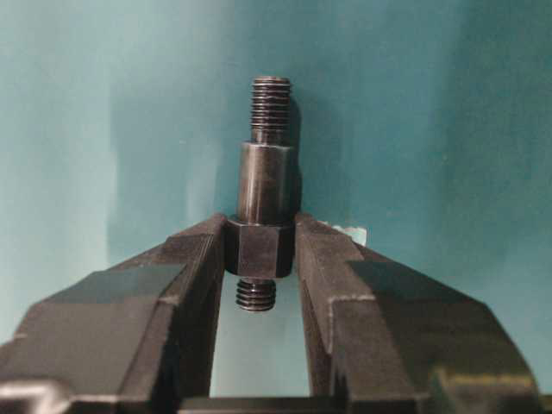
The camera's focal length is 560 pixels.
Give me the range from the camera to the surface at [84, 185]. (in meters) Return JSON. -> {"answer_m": 0.150}
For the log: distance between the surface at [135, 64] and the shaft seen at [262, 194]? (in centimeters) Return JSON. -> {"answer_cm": 4.7}
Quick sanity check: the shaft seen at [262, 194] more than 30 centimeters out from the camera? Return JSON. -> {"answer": false}
